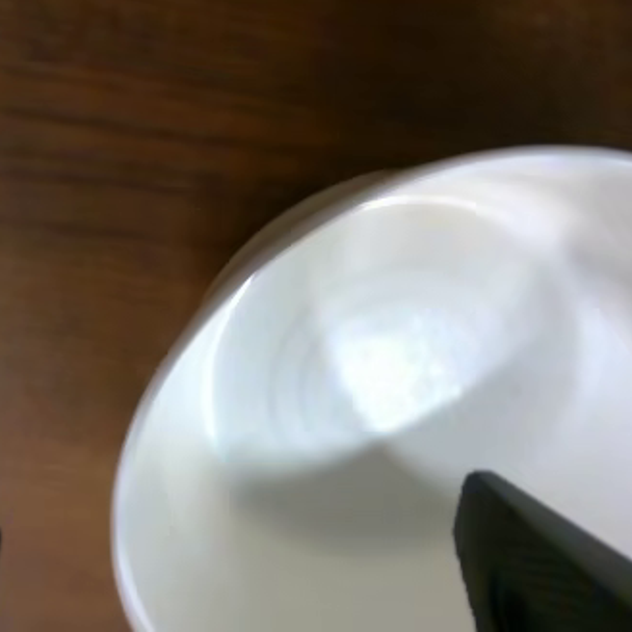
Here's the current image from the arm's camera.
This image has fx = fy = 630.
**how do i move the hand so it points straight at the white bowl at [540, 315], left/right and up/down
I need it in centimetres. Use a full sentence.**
The alignment correction needed for the white bowl in the gripper's own frame is 6.9 centimeters to the right and 0.6 centimeters up.

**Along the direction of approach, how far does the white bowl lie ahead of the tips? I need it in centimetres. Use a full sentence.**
The approach-axis offset between the TCP and the white bowl is 5.0 centimeters.

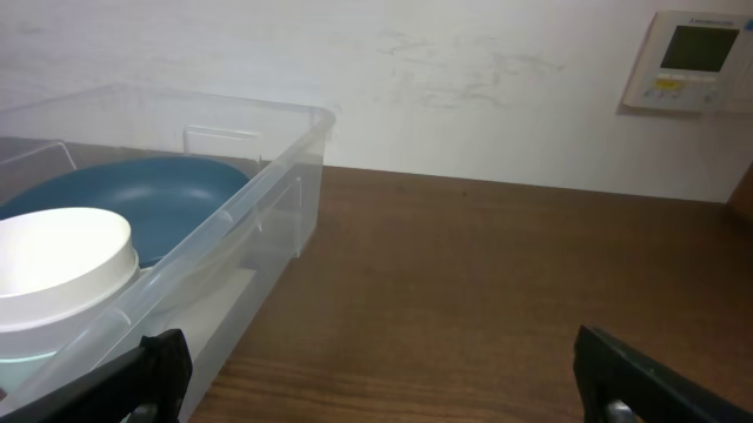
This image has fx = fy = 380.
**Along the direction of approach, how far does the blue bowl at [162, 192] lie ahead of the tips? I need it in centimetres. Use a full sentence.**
The approach-axis offset between the TCP and the blue bowl at [162, 192] is 31.7 centimeters.

